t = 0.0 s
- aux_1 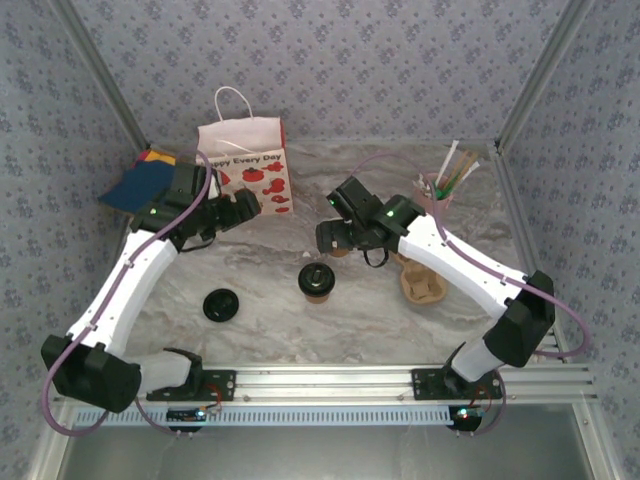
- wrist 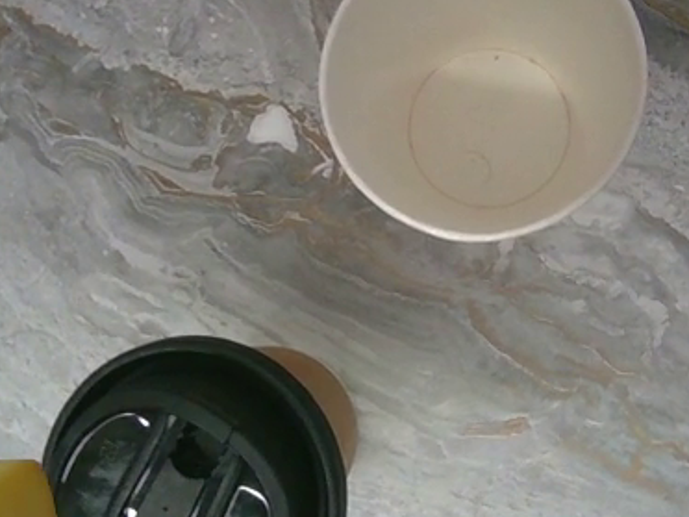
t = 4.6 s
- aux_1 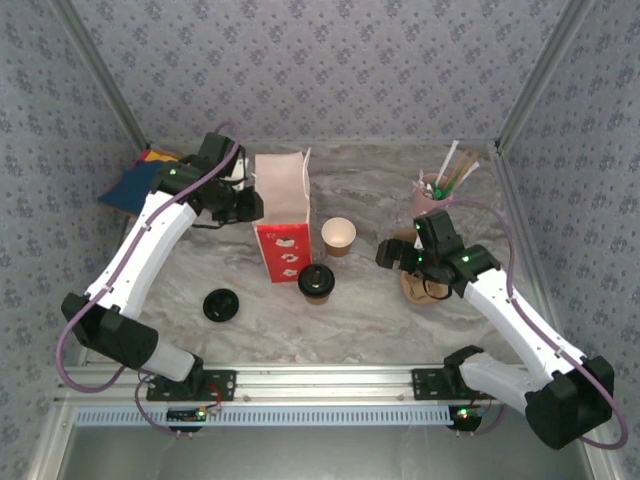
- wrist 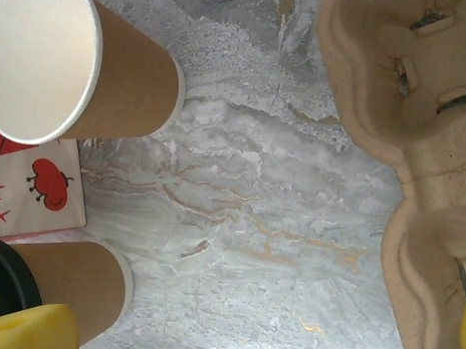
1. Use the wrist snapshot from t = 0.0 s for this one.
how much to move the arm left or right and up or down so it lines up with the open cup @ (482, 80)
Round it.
3 cm right; 0 cm up
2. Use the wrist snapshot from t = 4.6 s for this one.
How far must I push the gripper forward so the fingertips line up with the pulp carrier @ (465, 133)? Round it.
about 8 cm
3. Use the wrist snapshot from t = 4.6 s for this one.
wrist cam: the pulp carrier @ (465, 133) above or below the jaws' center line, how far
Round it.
2 cm up
